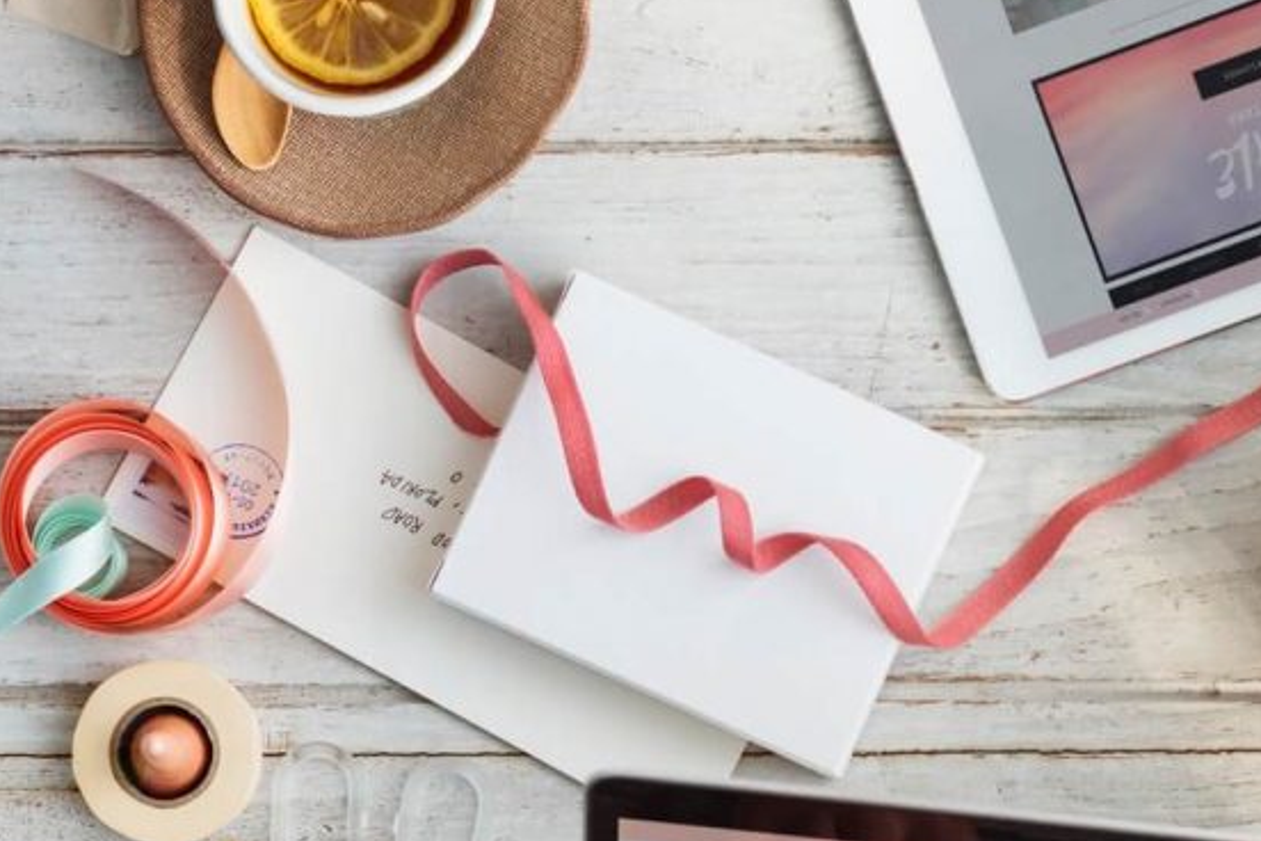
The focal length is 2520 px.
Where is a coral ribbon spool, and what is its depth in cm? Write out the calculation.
Location: (190, 485)
Edge pixels: (26, 433), (238, 597)
Apparent span = sqrt((238 - 26)^2 + (597 - 433)^2) = 268 px
Real span: about 7.8 cm
Depth = focal length * real span / apparent span = 2520 * 7.8 / 268 = 73.3 cm
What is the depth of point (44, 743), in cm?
75.4
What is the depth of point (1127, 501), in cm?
76.3
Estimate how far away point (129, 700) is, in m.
0.747
